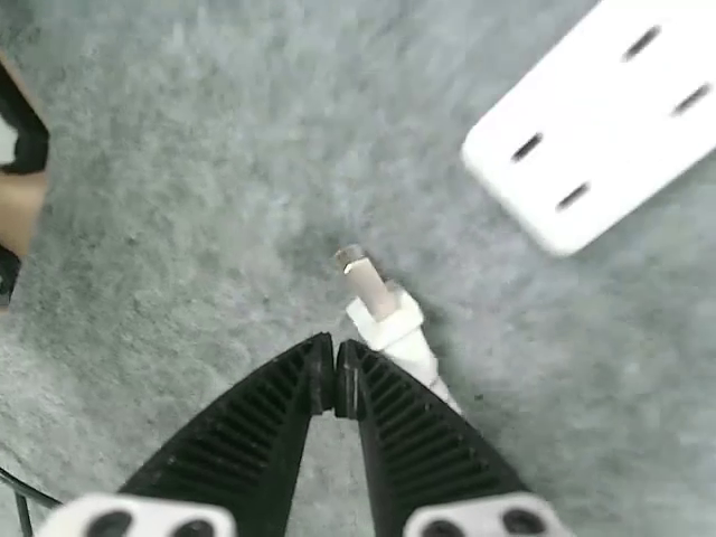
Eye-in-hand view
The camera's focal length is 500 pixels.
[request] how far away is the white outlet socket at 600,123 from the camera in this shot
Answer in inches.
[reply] 3.5 in
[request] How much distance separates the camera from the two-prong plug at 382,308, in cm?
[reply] 11.9 cm
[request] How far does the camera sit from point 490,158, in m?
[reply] 0.095 m
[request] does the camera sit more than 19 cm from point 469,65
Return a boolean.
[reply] false
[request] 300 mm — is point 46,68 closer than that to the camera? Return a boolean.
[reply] true
